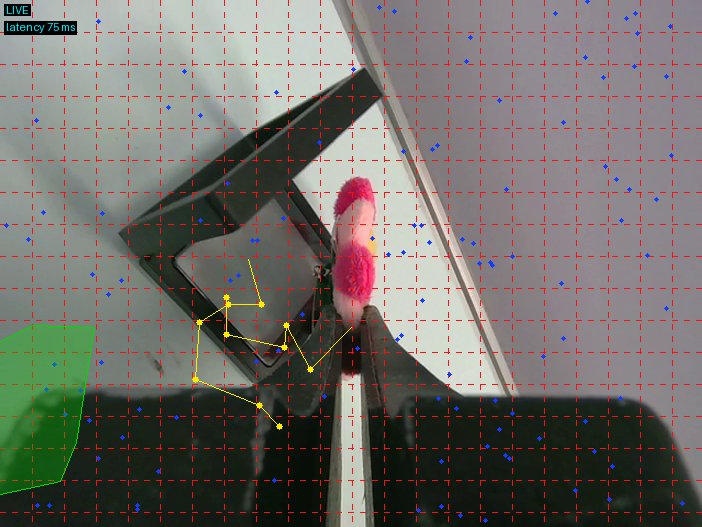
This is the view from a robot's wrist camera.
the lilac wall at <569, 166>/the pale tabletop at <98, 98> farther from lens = the lilac wall
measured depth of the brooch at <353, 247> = 12.9cm
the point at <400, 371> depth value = 8.8cm
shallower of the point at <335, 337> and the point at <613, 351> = the point at <335, 337>
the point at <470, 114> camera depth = 26.5cm
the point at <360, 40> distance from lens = 25.3cm
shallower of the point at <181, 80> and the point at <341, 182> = the point at <181, 80>
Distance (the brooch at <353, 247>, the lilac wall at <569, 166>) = 18.5cm
